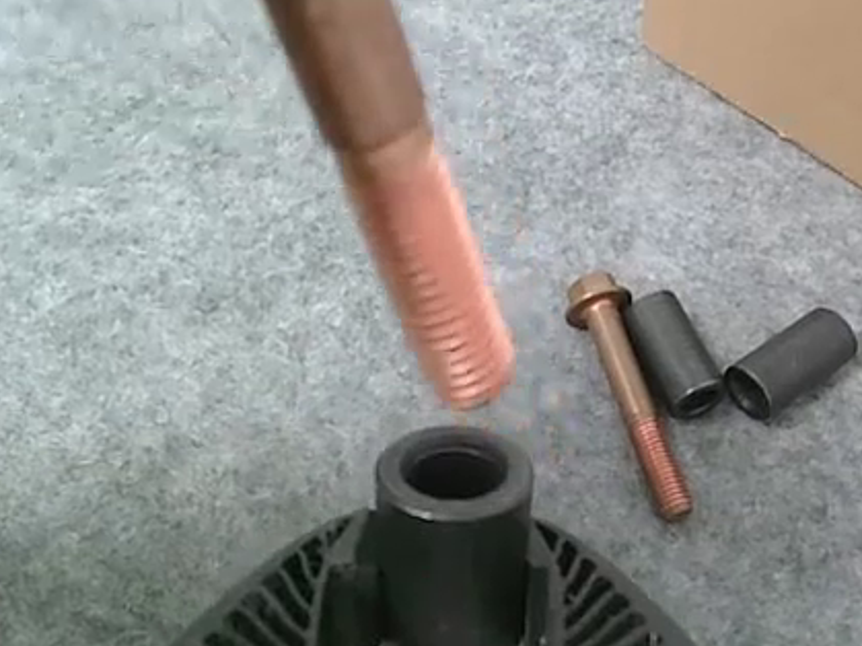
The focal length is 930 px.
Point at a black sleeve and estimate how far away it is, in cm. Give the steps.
Position in the image: (453, 572)
Opposite edges: (376, 571), (527, 582)
Apparent size = √((527 − 376)² + (582 − 571)²) = 151 px
True size ≈ 1.9 cm
Distance from the camera = focal length × true size / apparent size = 930 × 1.9 / 151 = 11.7 cm
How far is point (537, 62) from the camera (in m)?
0.337
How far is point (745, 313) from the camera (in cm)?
28.0
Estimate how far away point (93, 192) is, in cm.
31.2
